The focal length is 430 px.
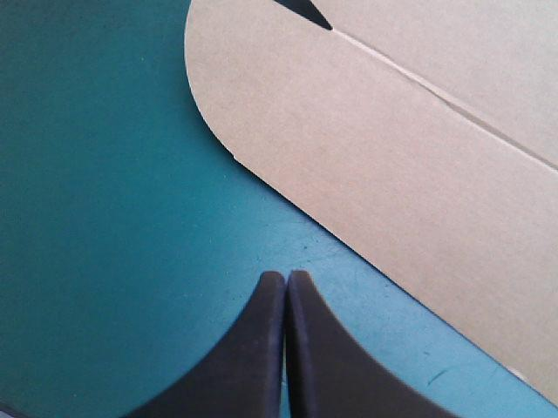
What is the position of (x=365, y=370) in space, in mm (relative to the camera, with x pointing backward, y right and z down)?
(-73, 15, 31)

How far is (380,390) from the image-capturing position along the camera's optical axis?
0.066 meters

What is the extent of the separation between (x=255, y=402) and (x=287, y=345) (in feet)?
0.136

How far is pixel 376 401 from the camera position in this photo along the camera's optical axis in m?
0.063

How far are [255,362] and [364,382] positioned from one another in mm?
19

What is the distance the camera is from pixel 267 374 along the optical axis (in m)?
0.071

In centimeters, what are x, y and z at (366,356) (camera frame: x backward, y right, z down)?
(-7.8, 1.6, 3.0)

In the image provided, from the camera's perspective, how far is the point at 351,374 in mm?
71

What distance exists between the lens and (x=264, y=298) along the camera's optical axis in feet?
0.330

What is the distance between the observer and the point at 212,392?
0.066m

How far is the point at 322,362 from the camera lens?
0.075 m

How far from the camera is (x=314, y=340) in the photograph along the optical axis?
0.274ft

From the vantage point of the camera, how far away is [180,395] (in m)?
0.064

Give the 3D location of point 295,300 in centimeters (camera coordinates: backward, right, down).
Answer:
(-9.9, 0.4, 2.6)
